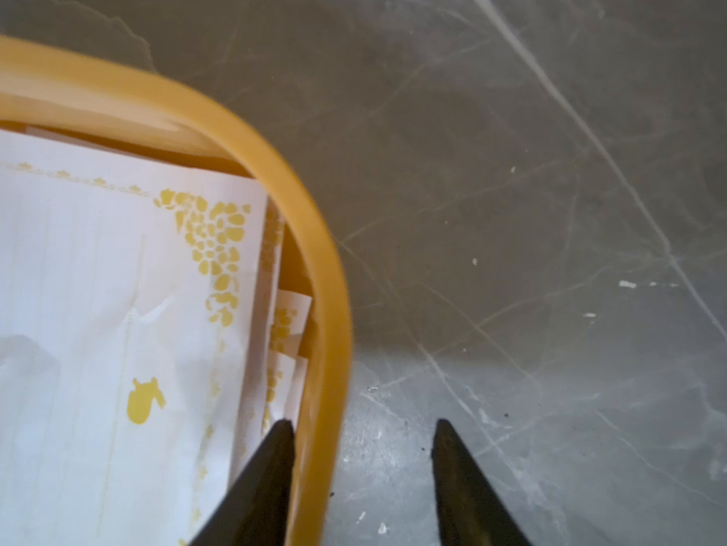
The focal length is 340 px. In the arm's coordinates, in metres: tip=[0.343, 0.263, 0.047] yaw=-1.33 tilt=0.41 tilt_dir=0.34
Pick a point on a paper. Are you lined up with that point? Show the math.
Paper: at (72, 307)
Spot straight below the gripper: (363, 376)
Error right in the picture ≈ -0.095 m
Error up in the picture ≈ 0.031 m
Picture right, in the arm's axes = (cos(yaw), sin(yaw)) = (cos(-1.33), sin(-1.33)) = (0.238, -0.971)
Picture up, in the arm's axes = (-sin(yaw), cos(yaw)) = (0.971, 0.238)
Move = error right × picture right + error up × picture up = -0.095 × (0.238, -0.971) + 0.031 × (0.971, 0.238) = (0.007, 0.100) m
Target = tip + move = (0.343, 0.263) + (0.007, 0.100) = (0.350, 0.363) m
Distance to move = √(0.007² + 0.100²) = 0.100 m
Lined up (within 0.02 m)? 0.100 ≥ 0.02, so no
